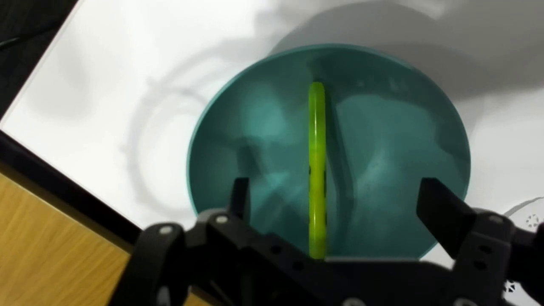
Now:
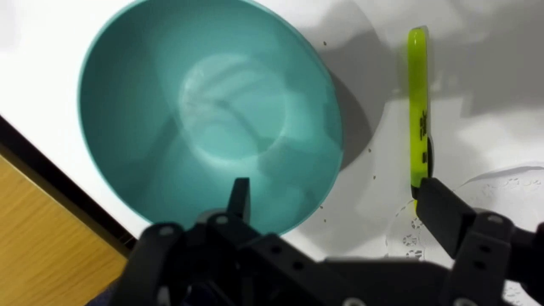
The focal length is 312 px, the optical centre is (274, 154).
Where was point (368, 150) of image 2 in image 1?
hidden
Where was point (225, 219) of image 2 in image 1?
on the gripper
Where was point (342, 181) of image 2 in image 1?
hidden
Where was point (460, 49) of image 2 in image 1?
out of view
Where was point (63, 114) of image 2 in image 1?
[143, 175]
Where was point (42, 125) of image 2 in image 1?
[122, 188]
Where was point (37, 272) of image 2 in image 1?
out of view
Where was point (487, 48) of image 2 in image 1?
out of view
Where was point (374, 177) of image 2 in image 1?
hidden
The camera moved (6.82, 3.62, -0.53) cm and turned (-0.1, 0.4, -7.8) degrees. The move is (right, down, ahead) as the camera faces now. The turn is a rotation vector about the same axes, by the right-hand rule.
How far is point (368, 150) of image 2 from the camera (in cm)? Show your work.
Same point in image 1: hidden, so can't triangulate
Depth by eye ≈ 26.7 cm
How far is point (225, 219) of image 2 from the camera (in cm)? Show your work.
Same point in image 1: it moves with the camera, so can't triangulate
Depth by eye ≈ 11.5 cm
